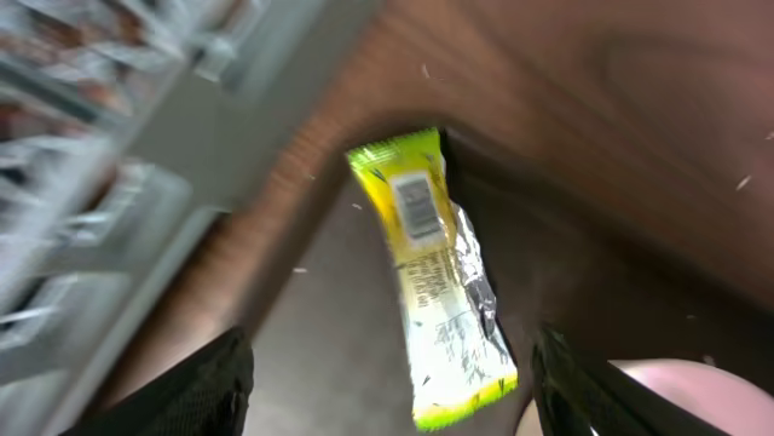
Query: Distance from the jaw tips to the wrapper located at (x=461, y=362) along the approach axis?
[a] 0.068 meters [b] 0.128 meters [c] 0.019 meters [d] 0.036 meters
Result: [a]
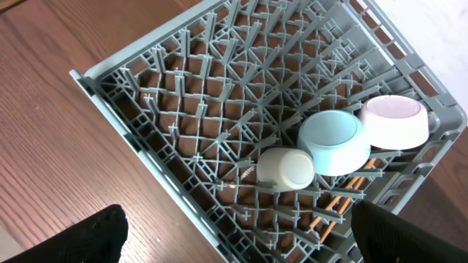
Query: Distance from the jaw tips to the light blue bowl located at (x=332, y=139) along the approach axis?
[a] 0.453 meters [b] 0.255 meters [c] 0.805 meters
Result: [b]
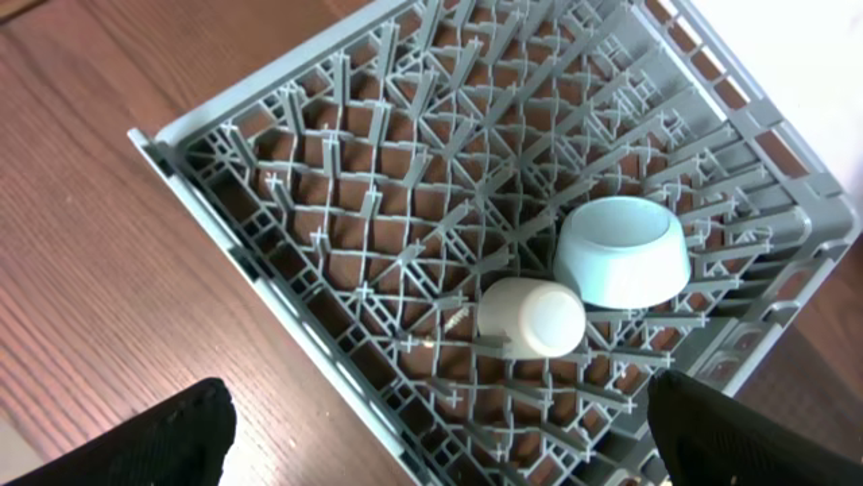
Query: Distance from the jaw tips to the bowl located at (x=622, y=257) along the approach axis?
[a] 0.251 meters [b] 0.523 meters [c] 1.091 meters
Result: [a]
